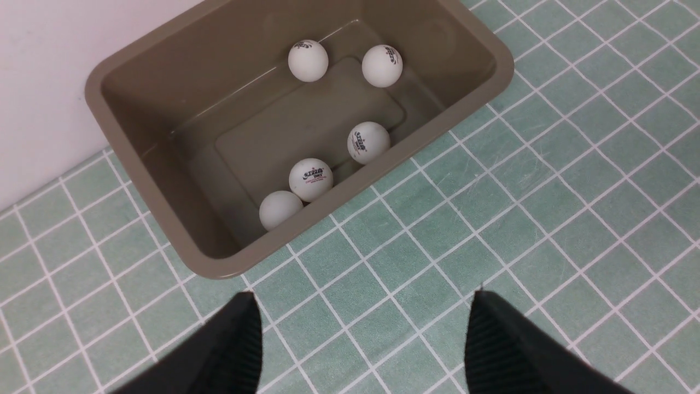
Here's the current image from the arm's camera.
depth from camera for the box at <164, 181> It's roughly 395 mm from the lens.
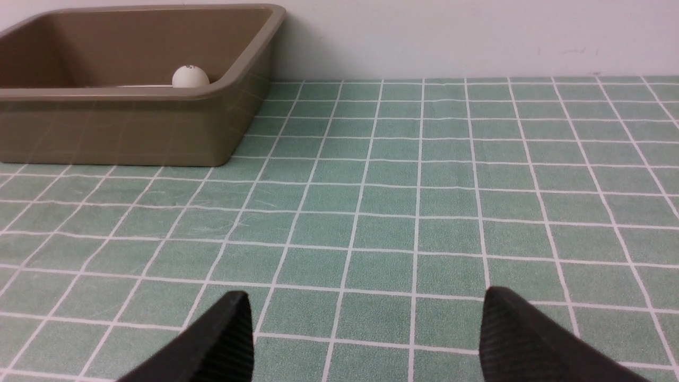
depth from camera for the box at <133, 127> It's roughly 419 mm from the lens.
